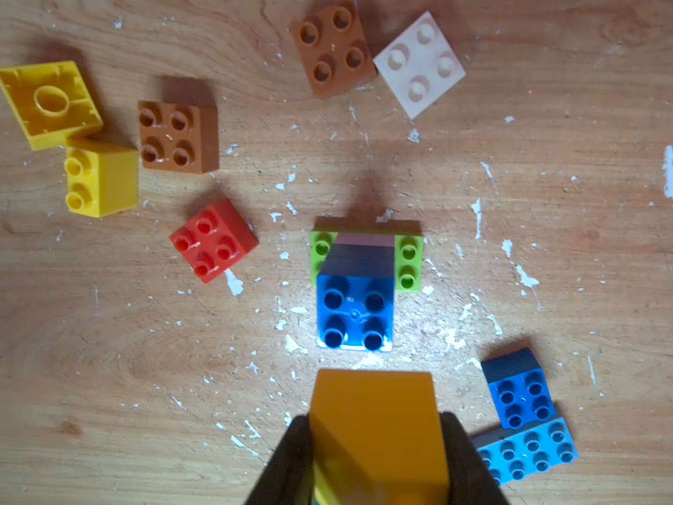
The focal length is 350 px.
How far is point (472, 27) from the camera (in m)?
0.17
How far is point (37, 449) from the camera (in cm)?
26.1
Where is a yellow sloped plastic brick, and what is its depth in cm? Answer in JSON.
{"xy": [47, 94], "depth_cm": 17.4}
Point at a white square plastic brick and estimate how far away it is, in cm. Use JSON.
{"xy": [421, 69], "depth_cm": 16.1}
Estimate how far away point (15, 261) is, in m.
0.22
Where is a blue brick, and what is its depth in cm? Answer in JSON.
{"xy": [513, 373], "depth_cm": 20.2}
